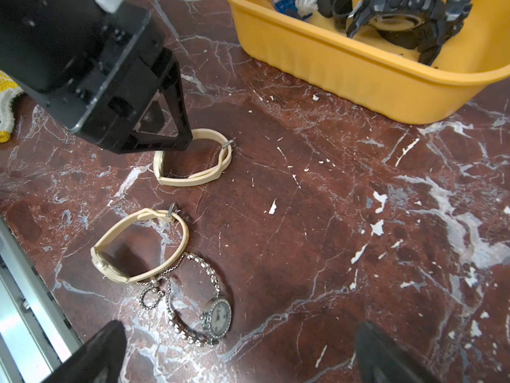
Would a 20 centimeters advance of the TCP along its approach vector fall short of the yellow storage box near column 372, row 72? No
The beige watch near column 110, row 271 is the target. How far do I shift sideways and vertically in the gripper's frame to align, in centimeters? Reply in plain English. The sideways and vertical offset from the gripper's axis to the beige watch near column 110, row 271 is 10 centimeters to the left and 4 centimeters down.
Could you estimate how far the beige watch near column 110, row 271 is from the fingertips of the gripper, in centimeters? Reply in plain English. From the end effector fingertips to the beige watch near column 110, row 271 it is 13 centimeters.
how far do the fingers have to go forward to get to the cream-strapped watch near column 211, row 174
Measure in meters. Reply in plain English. Ignoring sideways offset, the cream-strapped watch near column 211, row 174 is ahead of the fingertips along the approach axis by 0.14 meters.
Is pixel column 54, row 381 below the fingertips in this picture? Yes.
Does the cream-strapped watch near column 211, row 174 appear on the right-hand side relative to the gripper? No
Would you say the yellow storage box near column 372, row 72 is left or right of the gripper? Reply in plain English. In this image, the yellow storage box near column 372, row 72 sits on the gripper's right.
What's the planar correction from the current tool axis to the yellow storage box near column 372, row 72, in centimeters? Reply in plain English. To line the gripper up with the yellow storage box near column 372, row 72 in its own frame, it should move 10 centimeters to the right and 8 centimeters up.
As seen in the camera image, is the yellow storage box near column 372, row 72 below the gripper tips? No.
